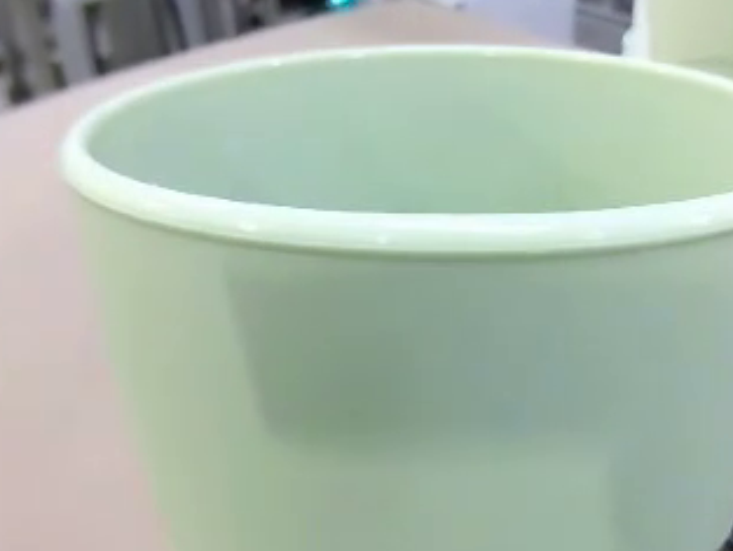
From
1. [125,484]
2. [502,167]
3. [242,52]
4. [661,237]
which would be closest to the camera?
[661,237]

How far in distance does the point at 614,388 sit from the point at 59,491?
261 mm

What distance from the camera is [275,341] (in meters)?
0.060

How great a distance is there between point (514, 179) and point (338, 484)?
0.065 metres

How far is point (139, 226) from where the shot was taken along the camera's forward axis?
62mm

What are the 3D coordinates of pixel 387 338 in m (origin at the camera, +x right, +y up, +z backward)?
(0.001, -0.004, -0.057)

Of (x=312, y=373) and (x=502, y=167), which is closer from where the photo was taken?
(x=312, y=373)

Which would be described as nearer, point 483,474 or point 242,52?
point 483,474

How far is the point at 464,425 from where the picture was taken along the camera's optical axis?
2.35 inches

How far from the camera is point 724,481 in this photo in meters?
0.074

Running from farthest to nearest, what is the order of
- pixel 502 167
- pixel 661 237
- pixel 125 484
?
pixel 125 484
pixel 502 167
pixel 661 237

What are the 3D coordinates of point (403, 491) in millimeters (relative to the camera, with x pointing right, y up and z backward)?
(3, -16, -63)

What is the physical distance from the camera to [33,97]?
2.423m

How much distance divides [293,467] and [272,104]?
0.060 m

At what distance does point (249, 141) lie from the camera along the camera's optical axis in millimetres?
111

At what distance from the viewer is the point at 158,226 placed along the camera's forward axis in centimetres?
6.0

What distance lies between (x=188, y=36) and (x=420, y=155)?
6.187ft

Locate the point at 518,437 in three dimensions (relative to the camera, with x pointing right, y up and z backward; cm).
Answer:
(1.1, -1.2, -6.0)

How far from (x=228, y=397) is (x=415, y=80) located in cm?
6.5

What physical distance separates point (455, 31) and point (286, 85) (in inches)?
22.75

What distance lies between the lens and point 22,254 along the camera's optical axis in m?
0.418

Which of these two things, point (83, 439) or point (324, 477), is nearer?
point (324, 477)

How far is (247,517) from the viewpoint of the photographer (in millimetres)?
71
